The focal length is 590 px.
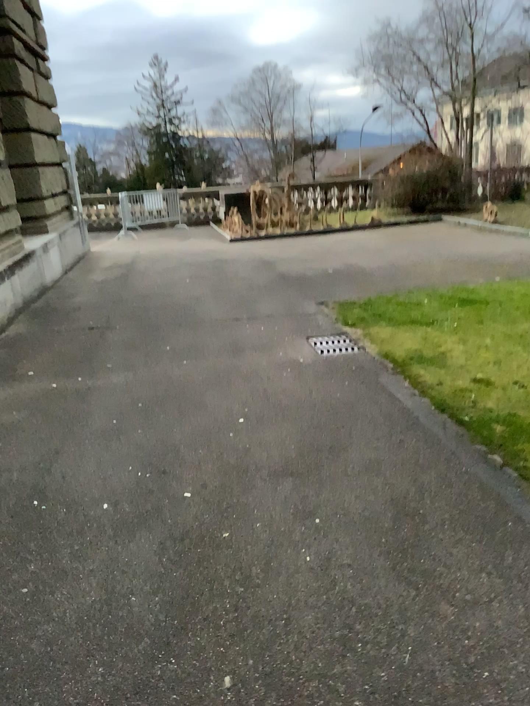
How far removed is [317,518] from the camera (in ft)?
8.34

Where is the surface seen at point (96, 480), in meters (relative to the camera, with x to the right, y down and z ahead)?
(-0.84, 0.67, 2.94)

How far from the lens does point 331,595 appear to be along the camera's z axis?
2082 mm

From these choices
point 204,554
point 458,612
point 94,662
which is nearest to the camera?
point 94,662

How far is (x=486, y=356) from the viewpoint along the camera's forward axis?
424 cm

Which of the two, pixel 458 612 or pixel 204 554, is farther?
pixel 204 554

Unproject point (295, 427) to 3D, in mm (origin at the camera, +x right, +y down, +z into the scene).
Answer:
(184, 481, 3430)

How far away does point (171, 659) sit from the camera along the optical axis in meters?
1.86

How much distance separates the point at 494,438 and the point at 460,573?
111 cm

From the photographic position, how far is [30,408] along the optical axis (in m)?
3.84

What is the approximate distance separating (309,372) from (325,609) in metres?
2.38

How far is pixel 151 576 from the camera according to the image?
223cm

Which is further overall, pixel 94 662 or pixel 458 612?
pixel 458 612

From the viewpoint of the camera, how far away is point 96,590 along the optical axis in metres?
2.16

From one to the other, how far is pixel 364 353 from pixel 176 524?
2.48 metres

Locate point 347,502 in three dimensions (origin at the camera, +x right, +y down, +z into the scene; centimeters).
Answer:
(38, 71, 266)

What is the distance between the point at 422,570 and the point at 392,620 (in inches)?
11.3

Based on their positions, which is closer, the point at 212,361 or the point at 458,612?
the point at 458,612

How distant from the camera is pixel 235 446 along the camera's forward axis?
3230 millimetres

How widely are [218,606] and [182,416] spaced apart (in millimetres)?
1690

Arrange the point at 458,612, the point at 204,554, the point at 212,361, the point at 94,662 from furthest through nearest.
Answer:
the point at 212,361, the point at 204,554, the point at 458,612, the point at 94,662

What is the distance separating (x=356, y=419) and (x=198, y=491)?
3.70ft

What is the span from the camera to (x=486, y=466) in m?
2.87
